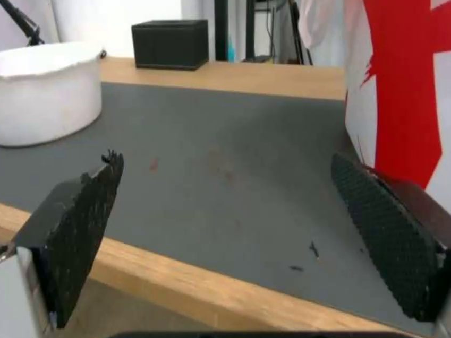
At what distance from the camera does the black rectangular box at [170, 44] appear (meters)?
approximately 0.736 meters
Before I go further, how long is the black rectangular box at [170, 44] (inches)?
approximately 8.8 inches
